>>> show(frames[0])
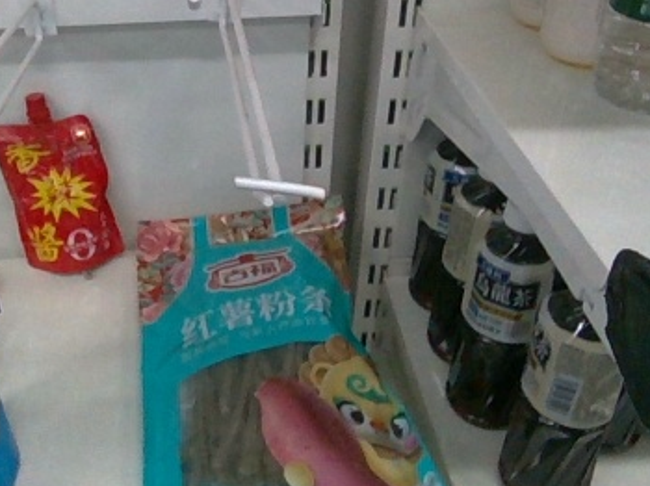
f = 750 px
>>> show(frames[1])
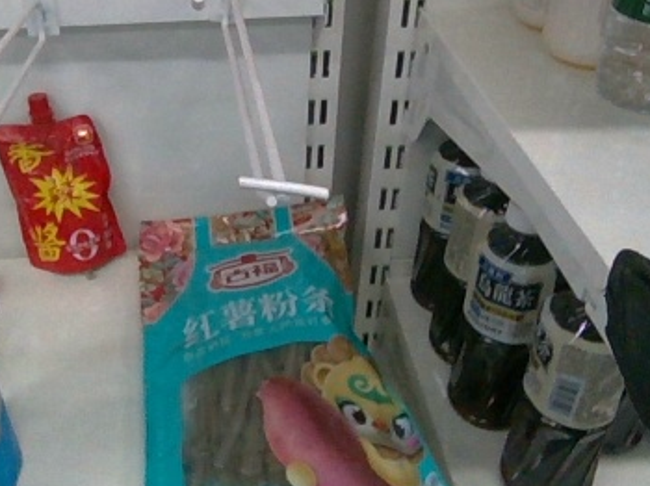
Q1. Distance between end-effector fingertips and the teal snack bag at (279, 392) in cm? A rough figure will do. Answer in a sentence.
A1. The Euclidean distance from the gripper fingertips to the teal snack bag at (279, 392) is 45 cm.

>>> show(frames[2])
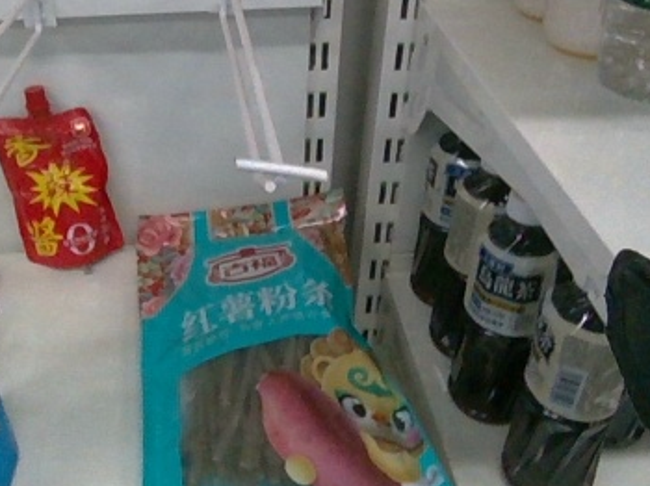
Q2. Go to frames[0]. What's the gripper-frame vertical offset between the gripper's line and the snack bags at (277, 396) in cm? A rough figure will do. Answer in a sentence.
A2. In the gripper frame, the vertical correction needed to align with the snack bags at (277, 396) is 35 cm down.

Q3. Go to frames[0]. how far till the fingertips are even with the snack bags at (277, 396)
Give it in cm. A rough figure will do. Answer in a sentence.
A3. For the fingertips to be even with the snack bags at (277, 396), the arm must advance 28 cm.

